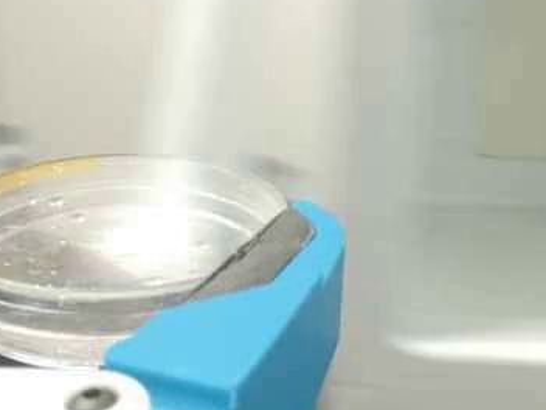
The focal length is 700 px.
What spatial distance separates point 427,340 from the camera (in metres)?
0.305

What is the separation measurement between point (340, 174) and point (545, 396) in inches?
5.05

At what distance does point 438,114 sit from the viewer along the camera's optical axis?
1.741 feet

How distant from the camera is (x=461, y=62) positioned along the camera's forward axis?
0.521 metres

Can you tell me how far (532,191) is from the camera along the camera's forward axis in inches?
21.02

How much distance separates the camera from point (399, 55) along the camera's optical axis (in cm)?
28.1

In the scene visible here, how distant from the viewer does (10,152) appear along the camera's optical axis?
0.531m

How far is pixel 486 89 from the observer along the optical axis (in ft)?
1.716

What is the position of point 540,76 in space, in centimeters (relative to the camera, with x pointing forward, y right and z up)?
(51.5, 20.3, 9.7)

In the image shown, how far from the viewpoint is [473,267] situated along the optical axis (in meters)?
0.399

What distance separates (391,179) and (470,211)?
25.2 cm

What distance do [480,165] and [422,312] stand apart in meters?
0.234

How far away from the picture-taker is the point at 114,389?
0.070 metres

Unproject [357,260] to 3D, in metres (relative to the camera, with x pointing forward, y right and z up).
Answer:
(0.294, 0.036, -0.023)

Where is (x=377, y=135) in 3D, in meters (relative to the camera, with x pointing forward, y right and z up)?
(0.285, 0.043, 0.028)
